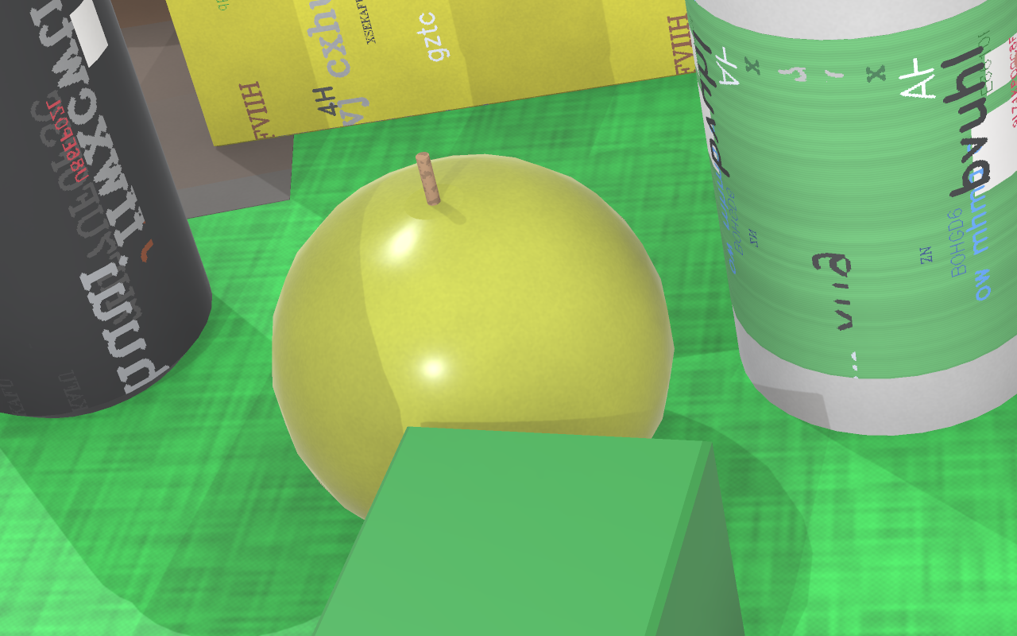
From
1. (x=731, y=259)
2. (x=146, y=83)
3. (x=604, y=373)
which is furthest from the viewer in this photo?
(x=146, y=83)

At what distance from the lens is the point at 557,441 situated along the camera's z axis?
34.1 centimetres

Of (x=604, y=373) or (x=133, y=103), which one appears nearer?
(x=604, y=373)

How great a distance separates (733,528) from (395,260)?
87mm

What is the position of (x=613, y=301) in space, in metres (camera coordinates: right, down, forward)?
(0.019, -0.003, 0.368)

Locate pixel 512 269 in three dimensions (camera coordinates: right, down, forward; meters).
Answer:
(0.001, -0.009, 0.361)

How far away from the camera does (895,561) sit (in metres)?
0.379

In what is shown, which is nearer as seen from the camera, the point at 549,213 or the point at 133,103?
the point at 549,213

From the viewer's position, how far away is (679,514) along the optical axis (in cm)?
32.2

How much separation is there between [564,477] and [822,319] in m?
0.082

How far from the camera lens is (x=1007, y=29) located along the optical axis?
0.358 metres

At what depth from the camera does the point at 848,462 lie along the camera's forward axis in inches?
15.84

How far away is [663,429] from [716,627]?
3.28 inches

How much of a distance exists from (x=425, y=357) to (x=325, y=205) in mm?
160

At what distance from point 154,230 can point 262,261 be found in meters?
0.054

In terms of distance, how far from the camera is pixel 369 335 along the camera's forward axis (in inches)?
14.20

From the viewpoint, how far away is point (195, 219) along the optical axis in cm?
51.6

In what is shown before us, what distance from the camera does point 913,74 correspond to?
35.4cm

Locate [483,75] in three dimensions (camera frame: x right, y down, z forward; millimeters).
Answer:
(-6, -62, 526)

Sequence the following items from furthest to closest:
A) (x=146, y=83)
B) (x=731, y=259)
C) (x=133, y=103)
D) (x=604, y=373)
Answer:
(x=146, y=83)
(x=133, y=103)
(x=731, y=259)
(x=604, y=373)

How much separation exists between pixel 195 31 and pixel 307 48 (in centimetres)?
2.9

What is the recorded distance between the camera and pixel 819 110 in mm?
361
